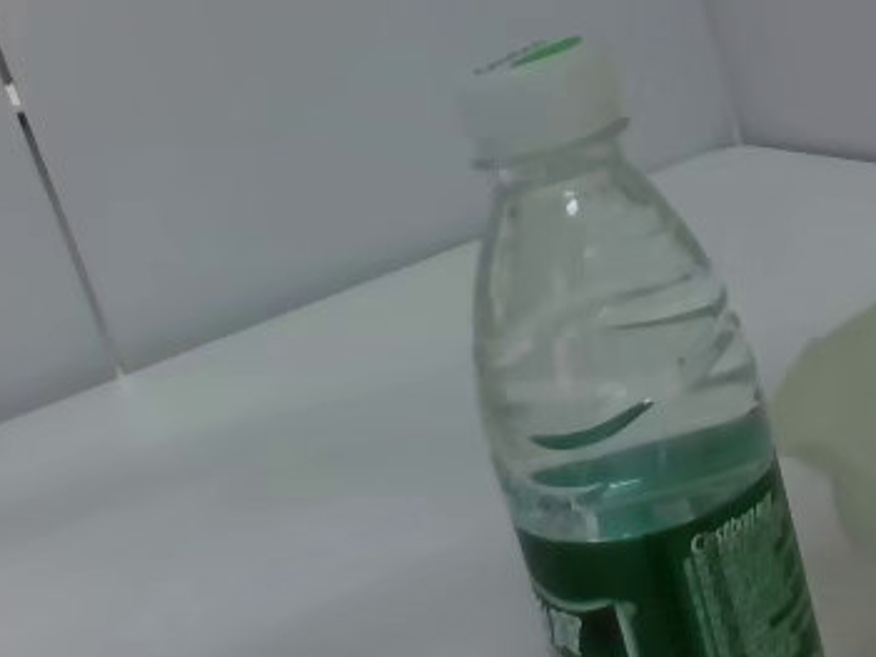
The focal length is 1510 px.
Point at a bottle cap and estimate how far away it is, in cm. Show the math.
Location: (552, 96)
Edges: (462, 121), (613, 77)
Apparent size = √((613 - 462)² + (121 - 77)²) = 157 px
Physical size ≈ 3.1 cm
Depth = focal length × physical size / apparent size = 1510 × 3.1 / 157 = 29.8 cm
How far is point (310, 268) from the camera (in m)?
0.888
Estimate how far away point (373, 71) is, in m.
0.876
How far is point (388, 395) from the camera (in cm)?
69.4
